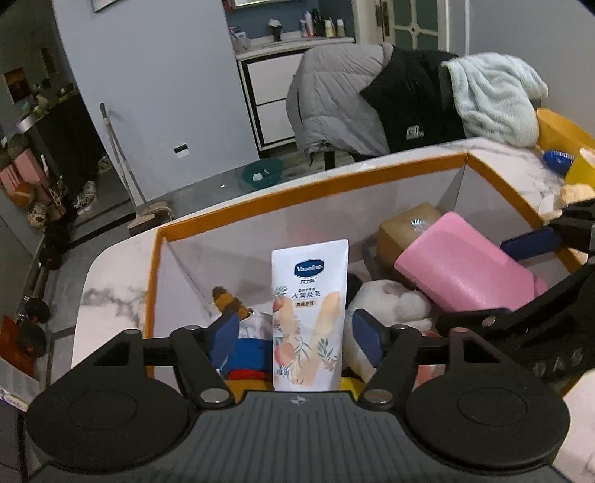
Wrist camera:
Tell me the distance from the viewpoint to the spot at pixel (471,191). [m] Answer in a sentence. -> The z-distance from the camera to the spot at pixel (471,191) is 0.212 metres.
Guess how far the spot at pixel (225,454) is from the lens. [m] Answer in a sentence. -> The range from the camera to the spot at pixel (225,454) is 0.041 metres.
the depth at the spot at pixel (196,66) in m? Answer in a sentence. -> The scene depth at the spot at pixel (196,66) is 1.132 metres.
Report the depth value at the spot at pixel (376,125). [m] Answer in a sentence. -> In this image, the depth of the spot at pixel (376,125) is roughly 0.660 metres.
